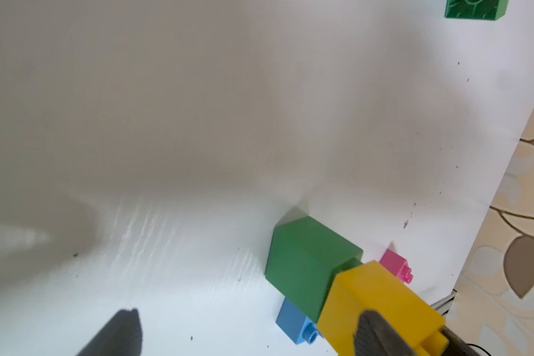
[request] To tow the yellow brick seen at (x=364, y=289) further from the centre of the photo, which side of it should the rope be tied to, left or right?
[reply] Right
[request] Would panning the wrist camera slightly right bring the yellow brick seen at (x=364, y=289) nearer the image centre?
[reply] Yes
